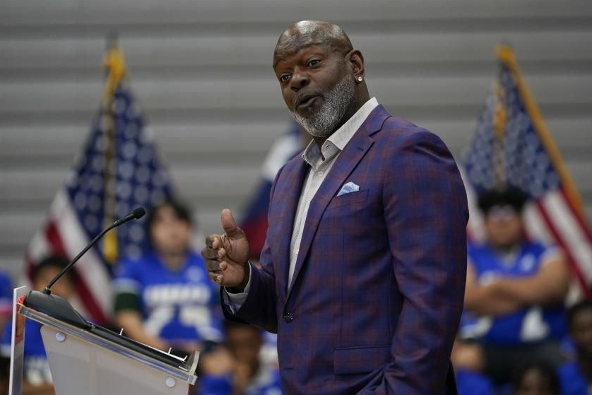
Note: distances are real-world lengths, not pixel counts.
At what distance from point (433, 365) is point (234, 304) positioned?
0.90 metres

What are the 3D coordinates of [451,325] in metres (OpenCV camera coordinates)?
(0.34, 0.28, 3.77)

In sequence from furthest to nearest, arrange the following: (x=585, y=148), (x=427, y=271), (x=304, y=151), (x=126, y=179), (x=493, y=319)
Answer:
1. (x=585, y=148)
2. (x=126, y=179)
3. (x=493, y=319)
4. (x=304, y=151)
5. (x=427, y=271)

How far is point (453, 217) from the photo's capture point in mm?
3910

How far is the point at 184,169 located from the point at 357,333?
1272 cm

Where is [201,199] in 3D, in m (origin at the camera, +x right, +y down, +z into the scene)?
(-0.91, 0.02, 16.44)

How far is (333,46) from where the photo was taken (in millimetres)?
4319

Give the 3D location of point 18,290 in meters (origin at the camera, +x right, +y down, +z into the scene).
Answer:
(-0.67, 0.22, 4.11)

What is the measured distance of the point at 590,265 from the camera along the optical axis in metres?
12.6

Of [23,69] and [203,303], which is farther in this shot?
[23,69]

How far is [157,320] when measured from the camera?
10.9 metres

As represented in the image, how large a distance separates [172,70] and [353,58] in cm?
1240

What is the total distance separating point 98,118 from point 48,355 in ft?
30.9

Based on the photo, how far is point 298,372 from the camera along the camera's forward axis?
404cm

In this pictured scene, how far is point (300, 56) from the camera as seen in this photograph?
14.0 feet

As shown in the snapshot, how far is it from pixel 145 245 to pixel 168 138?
4533 millimetres

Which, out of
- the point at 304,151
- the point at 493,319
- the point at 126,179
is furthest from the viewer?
the point at 126,179

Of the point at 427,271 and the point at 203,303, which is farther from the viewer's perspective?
the point at 203,303

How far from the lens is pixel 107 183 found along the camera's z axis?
43.6 feet

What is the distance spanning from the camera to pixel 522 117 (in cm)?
1314

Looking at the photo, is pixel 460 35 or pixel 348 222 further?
pixel 460 35

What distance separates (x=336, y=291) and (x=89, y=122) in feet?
42.7

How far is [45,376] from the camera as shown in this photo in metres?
10.5
